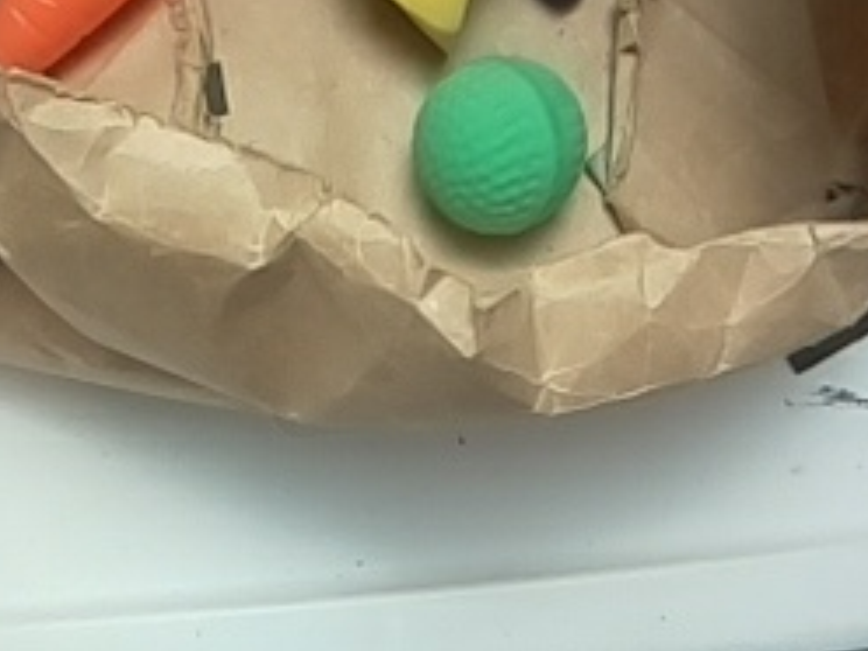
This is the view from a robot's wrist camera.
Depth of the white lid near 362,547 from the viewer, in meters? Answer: Estimated at 0.280 meters.
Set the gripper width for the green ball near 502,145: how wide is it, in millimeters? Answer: It measures about 40 millimeters.
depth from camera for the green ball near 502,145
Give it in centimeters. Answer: It's 26.3 centimeters away.
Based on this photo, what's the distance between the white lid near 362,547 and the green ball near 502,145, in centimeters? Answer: Roughly 10.0 centimeters.
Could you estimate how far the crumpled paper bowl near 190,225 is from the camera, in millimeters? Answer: 186 millimeters, roughly.
